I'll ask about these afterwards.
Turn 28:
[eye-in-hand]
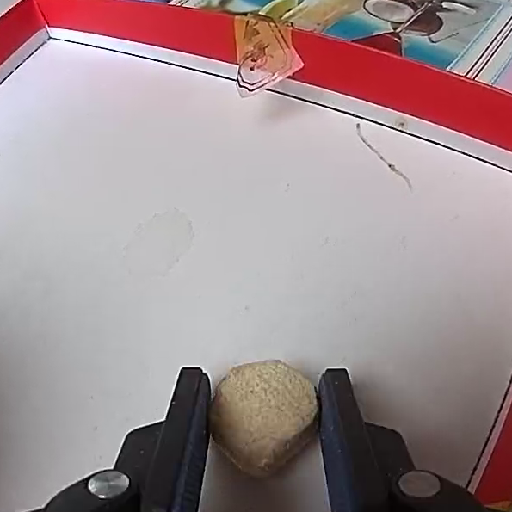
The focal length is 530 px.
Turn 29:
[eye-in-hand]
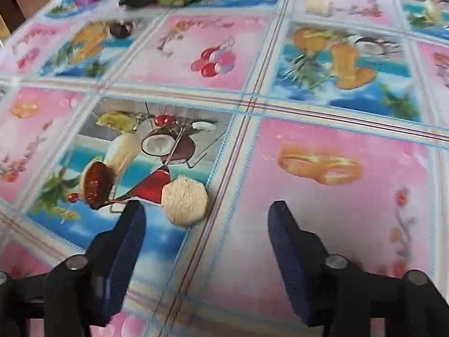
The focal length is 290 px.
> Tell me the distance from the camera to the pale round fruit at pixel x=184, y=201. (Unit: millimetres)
~155 millimeters.
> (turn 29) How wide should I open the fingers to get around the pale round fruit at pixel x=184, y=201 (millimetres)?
~27 millimeters.
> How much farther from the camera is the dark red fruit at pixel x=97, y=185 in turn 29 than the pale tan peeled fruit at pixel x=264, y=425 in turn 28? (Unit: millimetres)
63 millimeters.
